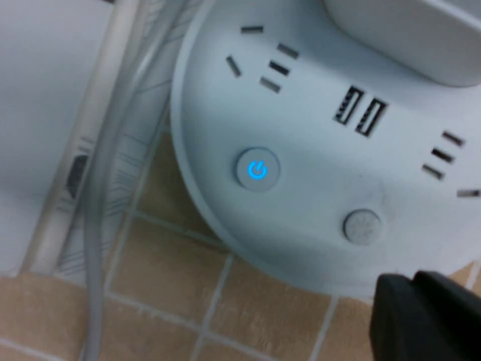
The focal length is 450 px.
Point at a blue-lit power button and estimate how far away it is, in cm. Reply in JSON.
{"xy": [257, 169], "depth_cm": 15.8}
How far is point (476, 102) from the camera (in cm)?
15.3
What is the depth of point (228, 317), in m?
0.198
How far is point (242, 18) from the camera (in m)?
0.156
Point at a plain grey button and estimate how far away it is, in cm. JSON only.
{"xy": [362, 226], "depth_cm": 15.8}
